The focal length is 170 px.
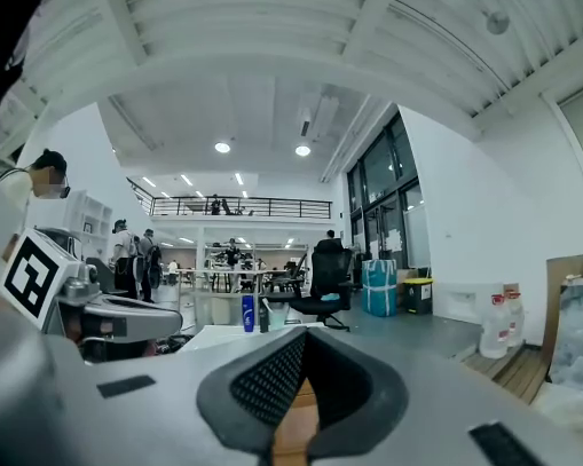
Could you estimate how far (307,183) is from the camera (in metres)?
7.08

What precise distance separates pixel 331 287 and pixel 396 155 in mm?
3798

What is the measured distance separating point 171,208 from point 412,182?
7962 millimetres

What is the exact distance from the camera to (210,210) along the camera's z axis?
21.379ft

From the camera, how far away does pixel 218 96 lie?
4145mm

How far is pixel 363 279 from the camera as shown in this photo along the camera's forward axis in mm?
2690

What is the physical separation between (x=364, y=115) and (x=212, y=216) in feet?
18.69

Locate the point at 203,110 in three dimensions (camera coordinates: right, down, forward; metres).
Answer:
(-2.780, -3.752, 4.513)

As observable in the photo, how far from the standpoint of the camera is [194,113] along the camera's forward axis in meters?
4.58

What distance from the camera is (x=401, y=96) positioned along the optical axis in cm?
123.3

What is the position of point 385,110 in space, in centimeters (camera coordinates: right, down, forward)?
(218.7, -301.5, 334.0)

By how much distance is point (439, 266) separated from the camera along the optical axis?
2067mm

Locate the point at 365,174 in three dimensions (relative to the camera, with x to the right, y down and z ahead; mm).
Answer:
(2384, -1927, 5162)

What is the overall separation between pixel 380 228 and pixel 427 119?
2677 mm

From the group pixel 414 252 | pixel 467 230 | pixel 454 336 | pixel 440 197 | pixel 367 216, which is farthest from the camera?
pixel 367 216

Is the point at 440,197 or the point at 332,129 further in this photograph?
the point at 332,129

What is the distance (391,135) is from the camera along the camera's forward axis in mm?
3778

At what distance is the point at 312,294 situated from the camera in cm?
193.5

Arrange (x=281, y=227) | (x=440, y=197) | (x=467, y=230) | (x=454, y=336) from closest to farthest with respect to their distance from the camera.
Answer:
(x=454, y=336)
(x=467, y=230)
(x=440, y=197)
(x=281, y=227)

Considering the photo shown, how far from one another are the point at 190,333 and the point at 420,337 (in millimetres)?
2600

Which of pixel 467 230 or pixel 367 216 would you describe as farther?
pixel 367 216

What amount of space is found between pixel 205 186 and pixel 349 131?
6.21 meters

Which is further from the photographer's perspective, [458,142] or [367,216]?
[367,216]
